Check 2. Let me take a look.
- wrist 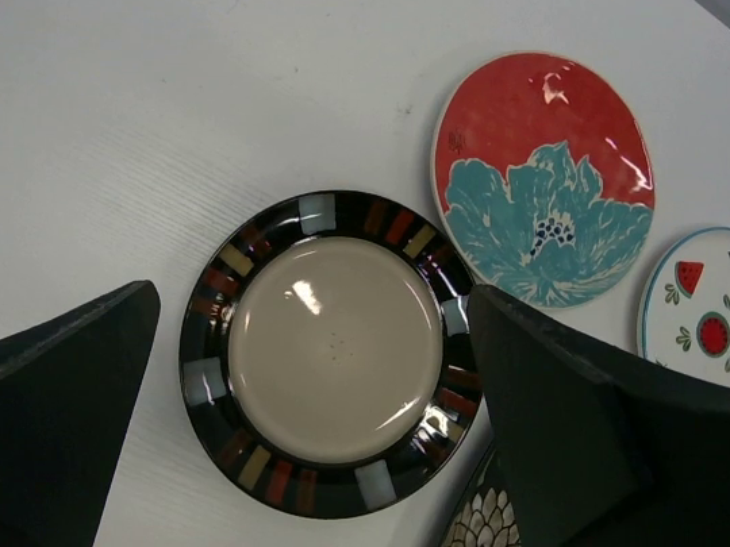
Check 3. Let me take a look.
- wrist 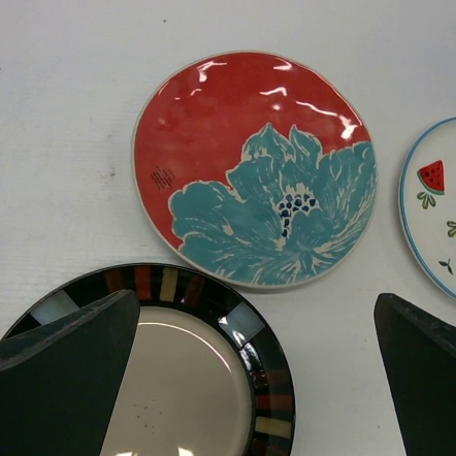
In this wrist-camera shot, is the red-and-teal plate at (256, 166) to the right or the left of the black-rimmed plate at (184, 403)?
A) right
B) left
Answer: A
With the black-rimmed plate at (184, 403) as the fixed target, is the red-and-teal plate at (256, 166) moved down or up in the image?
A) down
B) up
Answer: A
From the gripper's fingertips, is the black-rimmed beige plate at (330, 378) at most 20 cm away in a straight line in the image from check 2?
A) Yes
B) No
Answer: B
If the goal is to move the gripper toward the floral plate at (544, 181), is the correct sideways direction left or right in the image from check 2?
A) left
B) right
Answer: B
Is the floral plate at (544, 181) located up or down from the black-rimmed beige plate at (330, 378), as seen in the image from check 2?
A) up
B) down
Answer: A
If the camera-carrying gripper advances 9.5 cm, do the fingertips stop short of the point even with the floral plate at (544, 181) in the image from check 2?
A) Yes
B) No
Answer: A
